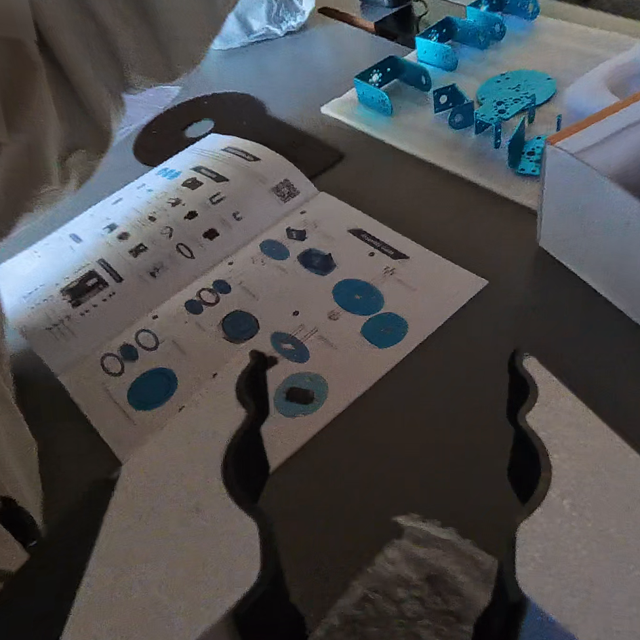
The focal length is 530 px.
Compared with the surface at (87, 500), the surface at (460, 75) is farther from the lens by 53.0 centimeters.
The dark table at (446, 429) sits 32.3 centimeters from the camera.
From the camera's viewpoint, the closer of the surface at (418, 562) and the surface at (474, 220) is the surface at (418, 562).
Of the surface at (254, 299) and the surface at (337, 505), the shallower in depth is the surface at (337, 505).
